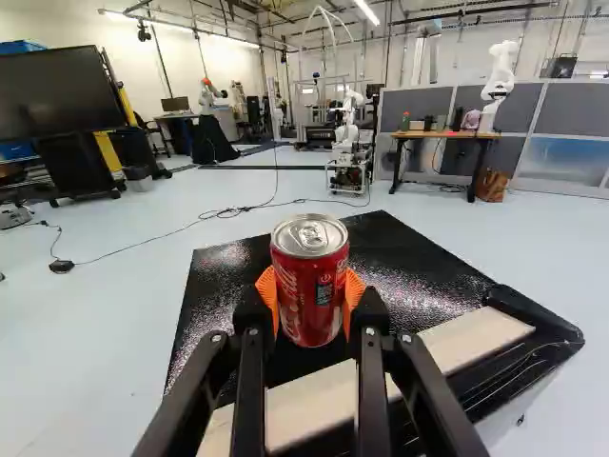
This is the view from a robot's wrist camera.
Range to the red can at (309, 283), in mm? It's roughly 163 mm from the lens.
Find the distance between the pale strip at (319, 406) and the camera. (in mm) 228 mm or so.
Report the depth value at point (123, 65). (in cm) Point (123, 65) sits about 475.8 cm away.
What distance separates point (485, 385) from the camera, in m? Around 0.241 m.
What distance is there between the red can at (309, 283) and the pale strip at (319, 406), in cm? My estimate is 15.0 cm.
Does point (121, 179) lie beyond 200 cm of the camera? yes
